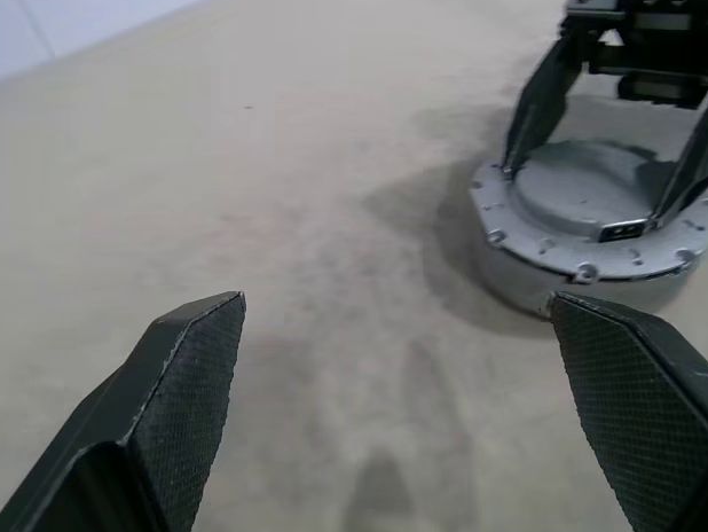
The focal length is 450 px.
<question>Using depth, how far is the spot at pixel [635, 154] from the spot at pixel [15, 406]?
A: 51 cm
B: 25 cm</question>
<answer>B: 25 cm</answer>
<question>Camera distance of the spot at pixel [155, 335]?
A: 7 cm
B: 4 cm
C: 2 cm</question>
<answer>A: 7 cm</answer>
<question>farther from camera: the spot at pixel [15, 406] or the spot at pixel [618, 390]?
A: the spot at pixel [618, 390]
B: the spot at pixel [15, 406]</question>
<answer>B: the spot at pixel [15, 406]</answer>
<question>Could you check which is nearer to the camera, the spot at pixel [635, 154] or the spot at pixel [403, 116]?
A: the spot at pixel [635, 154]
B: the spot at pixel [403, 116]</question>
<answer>A: the spot at pixel [635, 154]</answer>
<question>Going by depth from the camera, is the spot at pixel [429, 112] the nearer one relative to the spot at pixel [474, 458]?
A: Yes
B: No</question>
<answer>B: No</answer>
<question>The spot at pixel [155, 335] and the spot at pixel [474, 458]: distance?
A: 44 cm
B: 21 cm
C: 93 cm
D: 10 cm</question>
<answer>D: 10 cm</answer>
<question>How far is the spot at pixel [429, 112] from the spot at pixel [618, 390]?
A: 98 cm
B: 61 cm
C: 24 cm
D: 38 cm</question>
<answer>C: 24 cm</answer>
